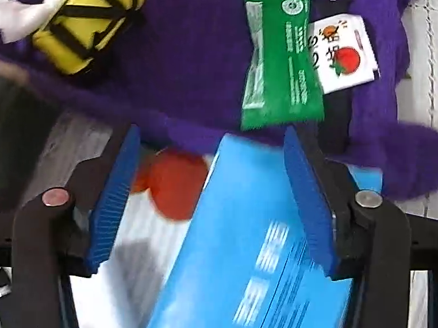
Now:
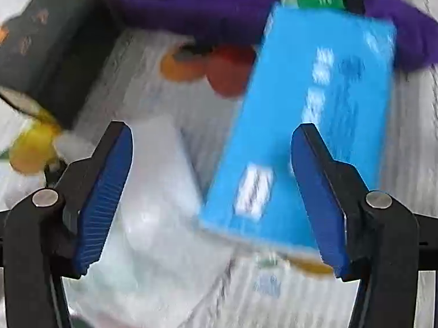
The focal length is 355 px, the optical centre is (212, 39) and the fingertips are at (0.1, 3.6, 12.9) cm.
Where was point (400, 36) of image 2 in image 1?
[390, 165]
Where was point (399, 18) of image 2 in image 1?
[391, 142]
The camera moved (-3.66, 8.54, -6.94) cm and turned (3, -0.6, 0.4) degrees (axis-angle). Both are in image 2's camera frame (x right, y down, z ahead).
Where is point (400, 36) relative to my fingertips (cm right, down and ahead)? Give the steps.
Match in image 1: (390, 165)
Lens distortion: too large to triangulate
Depth by eye ~ 23.9 cm
Right of the camera ~ 14.1 cm
Down from the camera ~ -0.2 cm
Offset = (right, down, depth) - fingertips = (14.1, -0.2, 23.9) - (0.1, 3.6, 12.9) = (14.0, -3.8, 11.0) cm
Would the fingertips close on that exact spot? no
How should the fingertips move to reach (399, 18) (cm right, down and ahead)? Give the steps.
Match in image 1: (391, 142)
Lens distortion: too large to triangulate
Depth by eye ~ 24.1 cm
Right of the camera ~ 14.2 cm
Down from the camera ~ -1.6 cm
Offset = (right, down, depth) - fingertips = (14.2, -1.6, 24.1) - (0.1, 3.6, 12.9) = (14.1, -5.2, 11.2) cm
Would the fingertips close on that exact spot? no
